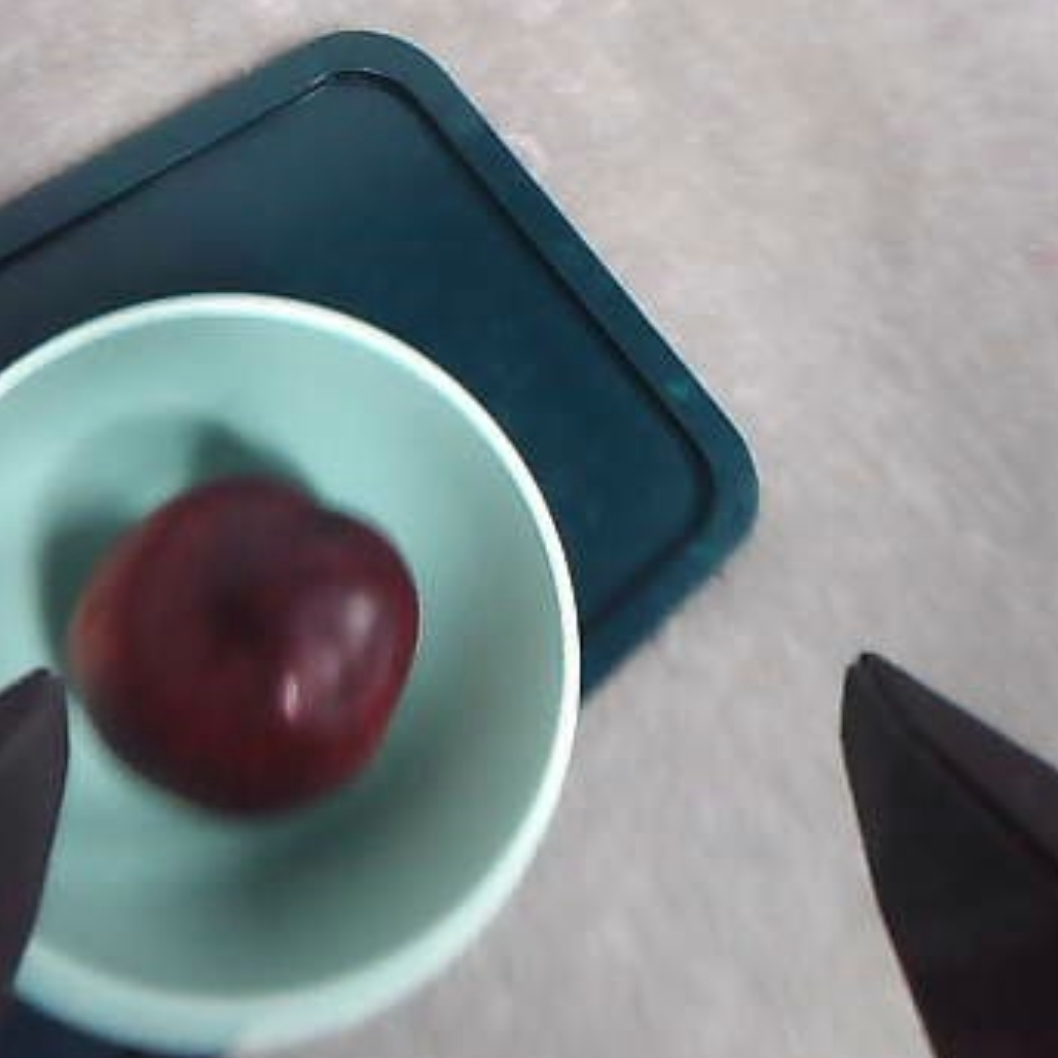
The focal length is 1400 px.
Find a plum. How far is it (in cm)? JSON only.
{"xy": [245, 646], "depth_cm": 24.0}
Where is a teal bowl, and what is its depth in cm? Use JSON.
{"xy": [482, 781], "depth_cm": 25.7}
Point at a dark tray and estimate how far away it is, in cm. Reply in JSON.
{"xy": [513, 288], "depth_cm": 34.7}
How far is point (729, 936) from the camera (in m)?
0.307
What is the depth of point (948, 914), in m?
0.101
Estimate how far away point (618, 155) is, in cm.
37.7
